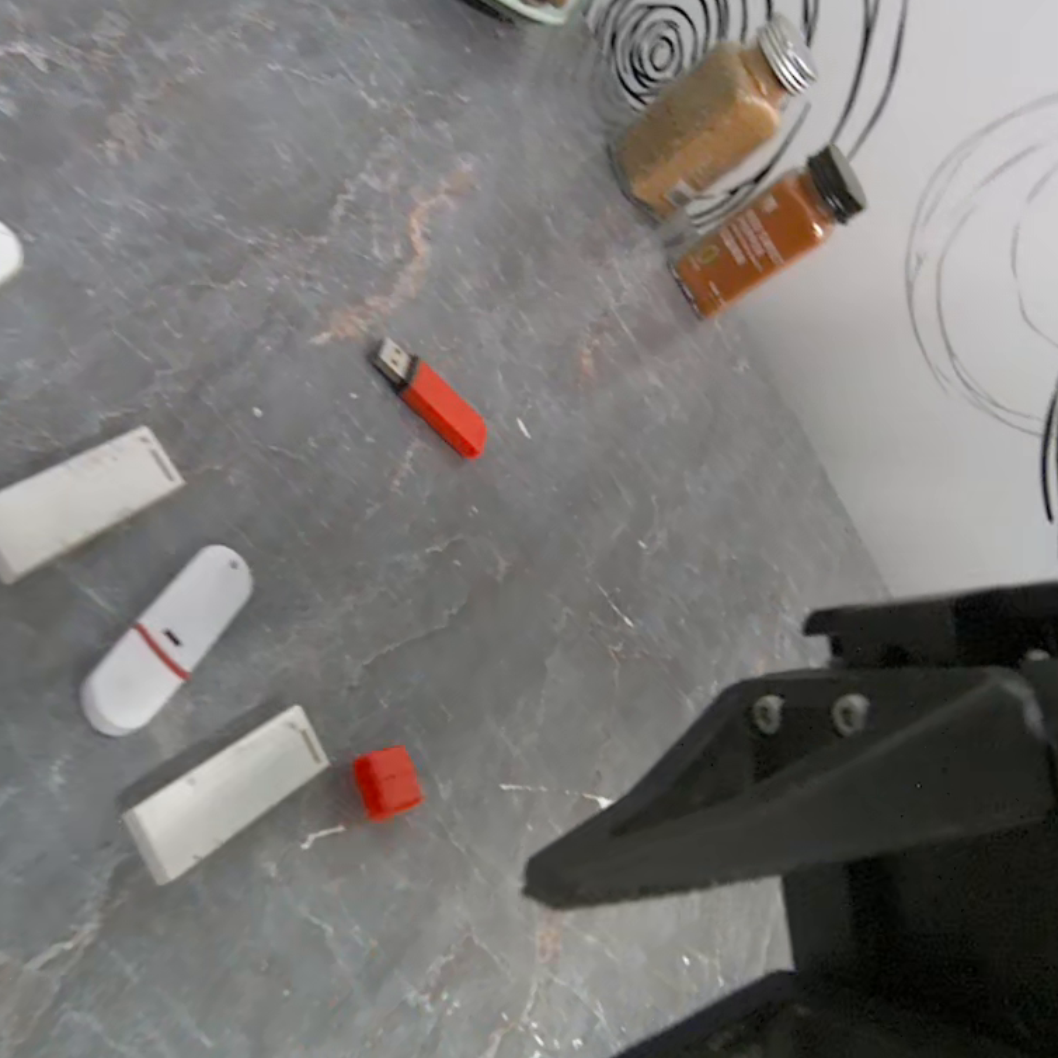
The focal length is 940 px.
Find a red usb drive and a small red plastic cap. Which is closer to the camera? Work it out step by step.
Red usb drive: at (432, 399), depth ≈ 35.1 cm
Small red plastic cap: at (386, 779), depth ≈ 26.7 cm
Depths: 26.7 < 35.1
Closer: small red plastic cap
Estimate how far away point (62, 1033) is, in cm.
19.2
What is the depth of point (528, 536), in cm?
37.6
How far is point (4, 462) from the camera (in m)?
0.23
